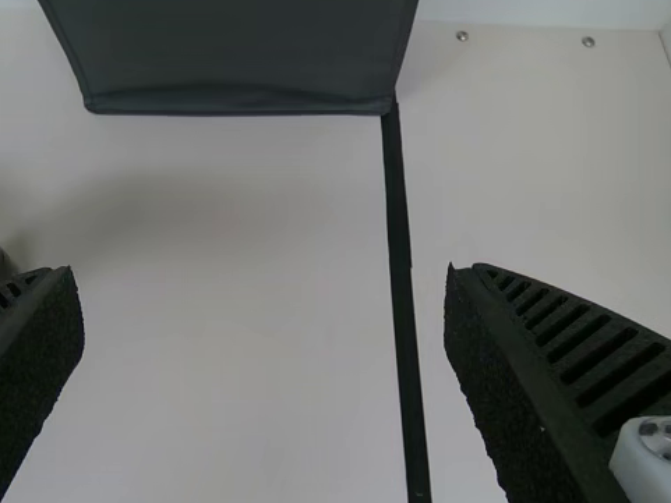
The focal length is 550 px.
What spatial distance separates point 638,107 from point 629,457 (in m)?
0.61

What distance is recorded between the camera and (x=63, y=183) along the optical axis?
18.79 inches

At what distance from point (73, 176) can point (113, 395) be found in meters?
0.20

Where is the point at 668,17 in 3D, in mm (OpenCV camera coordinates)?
(363, -256, 612)

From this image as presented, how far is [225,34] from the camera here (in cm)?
43.2

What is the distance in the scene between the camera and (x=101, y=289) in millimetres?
440

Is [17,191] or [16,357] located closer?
[16,357]

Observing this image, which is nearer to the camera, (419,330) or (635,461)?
(635,461)

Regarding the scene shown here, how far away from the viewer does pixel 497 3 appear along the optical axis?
586 mm

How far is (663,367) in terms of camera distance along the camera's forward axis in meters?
0.08

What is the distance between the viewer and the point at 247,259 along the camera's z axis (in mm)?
464

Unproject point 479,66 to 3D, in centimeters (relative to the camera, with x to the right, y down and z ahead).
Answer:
(15.0, -19.5, 58.2)

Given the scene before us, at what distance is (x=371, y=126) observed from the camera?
536 mm

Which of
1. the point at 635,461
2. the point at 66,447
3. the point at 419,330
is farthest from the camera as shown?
the point at 419,330

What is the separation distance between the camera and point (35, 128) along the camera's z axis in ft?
1.63

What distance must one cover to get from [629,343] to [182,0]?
1.319ft

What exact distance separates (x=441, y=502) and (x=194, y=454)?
18.3cm

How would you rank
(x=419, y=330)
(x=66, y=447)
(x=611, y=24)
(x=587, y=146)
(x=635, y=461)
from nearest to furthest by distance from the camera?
(x=635, y=461), (x=66, y=447), (x=419, y=330), (x=587, y=146), (x=611, y=24)

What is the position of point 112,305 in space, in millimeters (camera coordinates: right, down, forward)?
(-182, 44, 435)

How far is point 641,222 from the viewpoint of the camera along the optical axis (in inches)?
20.49

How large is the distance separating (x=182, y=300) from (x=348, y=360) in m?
0.14

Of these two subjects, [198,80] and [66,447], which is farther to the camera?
[198,80]

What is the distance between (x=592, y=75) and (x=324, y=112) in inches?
11.55
